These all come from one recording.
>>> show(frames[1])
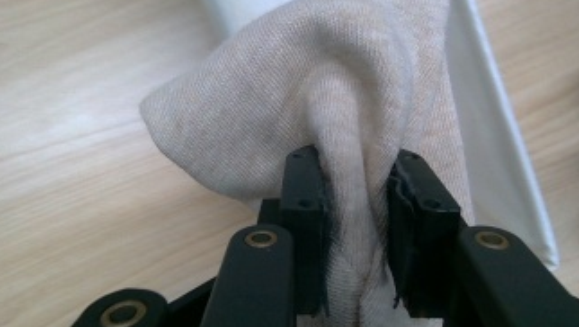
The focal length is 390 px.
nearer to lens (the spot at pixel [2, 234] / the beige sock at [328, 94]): the beige sock at [328, 94]
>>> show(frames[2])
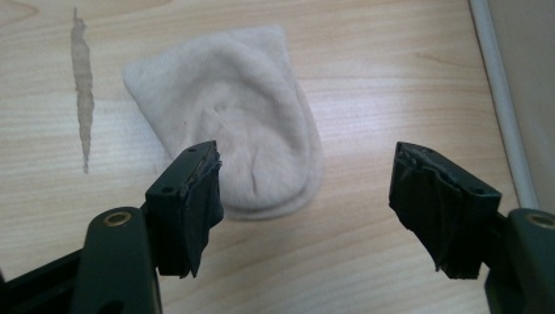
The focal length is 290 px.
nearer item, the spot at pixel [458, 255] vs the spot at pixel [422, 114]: the spot at pixel [458, 255]
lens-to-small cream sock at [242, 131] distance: 0.164 m
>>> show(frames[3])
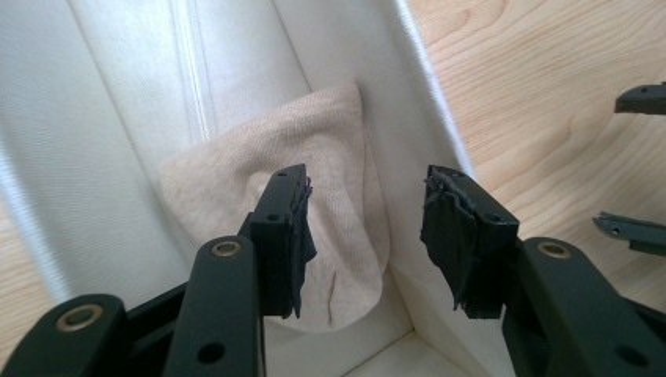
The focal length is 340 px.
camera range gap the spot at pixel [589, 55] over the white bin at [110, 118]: 0.099 m
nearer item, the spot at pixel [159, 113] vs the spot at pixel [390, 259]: the spot at pixel [159, 113]
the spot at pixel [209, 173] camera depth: 0.152 m
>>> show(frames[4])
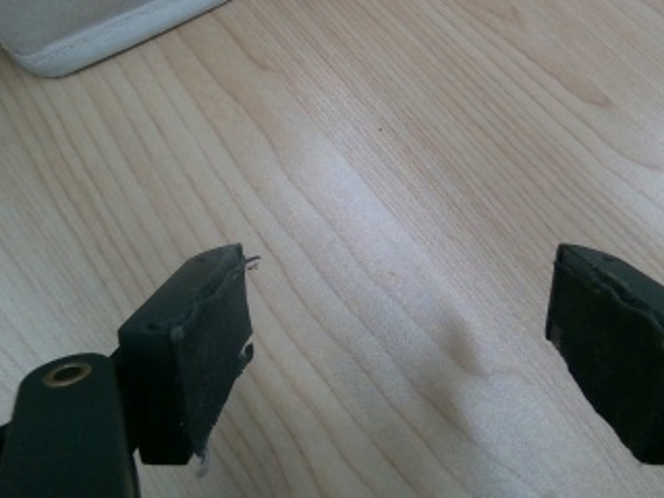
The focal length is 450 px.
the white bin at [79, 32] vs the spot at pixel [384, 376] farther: the white bin at [79, 32]
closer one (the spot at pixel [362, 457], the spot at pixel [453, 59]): the spot at pixel [362, 457]
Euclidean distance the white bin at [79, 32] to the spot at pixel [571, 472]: 0.209 m
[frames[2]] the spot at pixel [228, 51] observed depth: 0.153 m
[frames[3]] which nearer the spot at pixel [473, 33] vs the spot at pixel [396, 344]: the spot at pixel [396, 344]
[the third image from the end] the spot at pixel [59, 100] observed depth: 0.151 m
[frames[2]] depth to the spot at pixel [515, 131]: 0.182 m
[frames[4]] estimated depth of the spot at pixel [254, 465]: 0.125 m
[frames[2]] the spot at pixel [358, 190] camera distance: 0.170 m
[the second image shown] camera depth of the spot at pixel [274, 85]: 0.167 m
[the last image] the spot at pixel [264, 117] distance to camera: 0.159 m
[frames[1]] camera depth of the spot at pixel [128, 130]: 0.248 m
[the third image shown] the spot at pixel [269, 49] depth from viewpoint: 0.182 m
